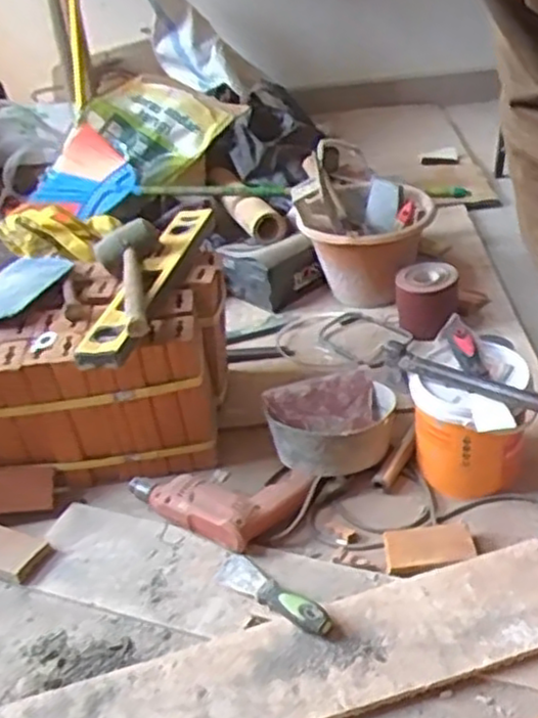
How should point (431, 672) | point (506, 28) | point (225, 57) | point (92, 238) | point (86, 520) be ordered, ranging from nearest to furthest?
point (506, 28), point (431, 672), point (86, 520), point (92, 238), point (225, 57)

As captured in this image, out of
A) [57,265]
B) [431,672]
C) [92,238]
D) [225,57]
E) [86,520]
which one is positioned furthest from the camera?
[225,57]

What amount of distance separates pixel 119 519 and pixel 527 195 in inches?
30.88

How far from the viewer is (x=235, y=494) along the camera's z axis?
102.2 cm

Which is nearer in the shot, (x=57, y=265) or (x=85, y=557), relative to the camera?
(x=85, y=557)

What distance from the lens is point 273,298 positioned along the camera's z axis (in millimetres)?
1508

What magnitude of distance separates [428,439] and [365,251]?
51.2cm

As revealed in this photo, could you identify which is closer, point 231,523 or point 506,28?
point 506,28

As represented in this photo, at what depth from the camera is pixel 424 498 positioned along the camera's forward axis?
1025 mm

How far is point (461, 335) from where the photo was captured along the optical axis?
102.2 cm

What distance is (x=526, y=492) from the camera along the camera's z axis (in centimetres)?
105.6

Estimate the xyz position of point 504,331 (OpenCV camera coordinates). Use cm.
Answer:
(41.7, -4.7, 131.5)

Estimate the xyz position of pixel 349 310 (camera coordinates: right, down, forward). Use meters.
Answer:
(0.155, -0.091, 1.452)

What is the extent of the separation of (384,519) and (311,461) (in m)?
0.13

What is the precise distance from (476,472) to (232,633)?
0.38 m

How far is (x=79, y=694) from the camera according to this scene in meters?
0.84

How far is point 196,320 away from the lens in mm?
1103

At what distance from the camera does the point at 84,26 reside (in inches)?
72.74

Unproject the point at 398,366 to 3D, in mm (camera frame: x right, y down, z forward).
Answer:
(174, 11, 1007)

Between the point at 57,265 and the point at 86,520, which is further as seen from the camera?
the point at 57,265

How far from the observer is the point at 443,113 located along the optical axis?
7.567 feet

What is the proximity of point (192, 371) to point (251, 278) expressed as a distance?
485mm

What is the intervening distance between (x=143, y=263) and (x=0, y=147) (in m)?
1.02
